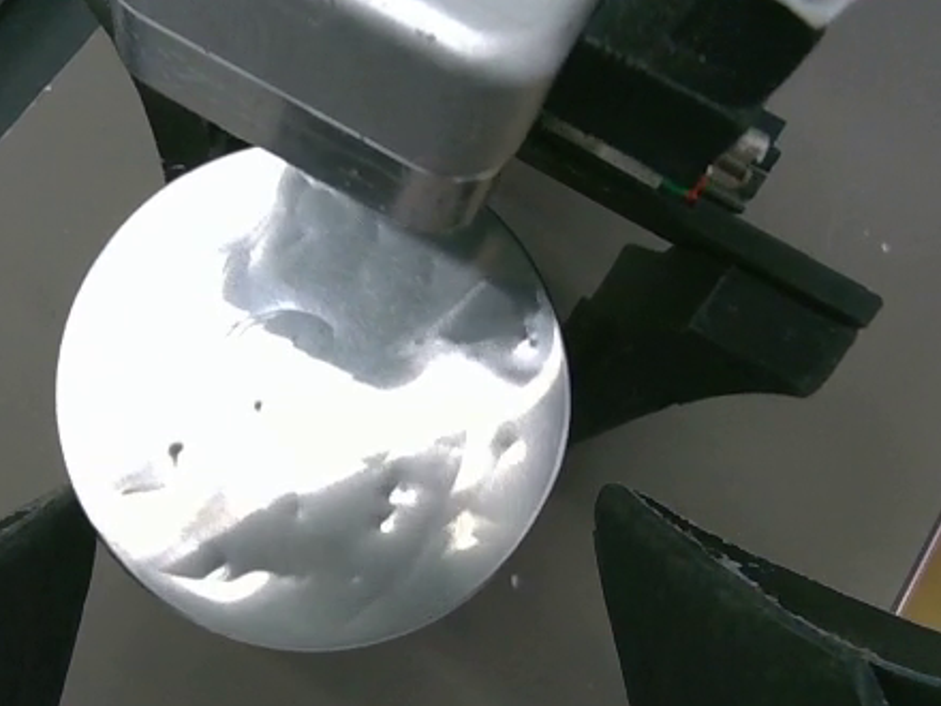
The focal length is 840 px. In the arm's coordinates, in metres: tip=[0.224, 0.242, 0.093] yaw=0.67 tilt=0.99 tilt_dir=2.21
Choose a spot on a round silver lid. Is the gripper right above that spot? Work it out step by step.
Round silver lid: at (313, 394)
Going straight down, the gripper lands at: (342, 516)
Gap right in the image ≈ -0.005 m
Gap up in the image ≈ 0.019 m
Image right, in the arm's axes = (cos(yaw), sin(yaw)) = (cos(0.67), sin(0.67)) = (0.784, 0.621)
Image up, in the arm's axes = (-sin(yaw), cos(yaw)) = (-0.621, 0.784)
Move = gap right × image right + gap up × image up = -0.005 × (0.784, 0.621) + 0.019 × (-0.621, 0.784) = (-0.016, 0.012) m
Goal = tip + move = (0.224, 0.242) + (-0.016, 0.012) = (0.208, 0.254) m
Distance to move = √((-0.016)² + 0.012²) = 0.02000 m
Lined up (within 0.02 m)? 0.02000 ≥ 0.02, so no
